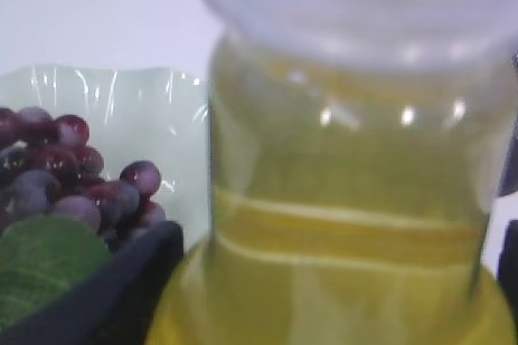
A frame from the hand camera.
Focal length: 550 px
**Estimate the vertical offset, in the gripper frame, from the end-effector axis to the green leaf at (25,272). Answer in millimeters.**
It's 40 millimetres down in the gripper's frame.

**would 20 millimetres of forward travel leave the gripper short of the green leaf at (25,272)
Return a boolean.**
True

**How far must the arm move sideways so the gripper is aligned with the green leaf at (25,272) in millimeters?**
For the green leaf at (25,272): 102 millimetres left.

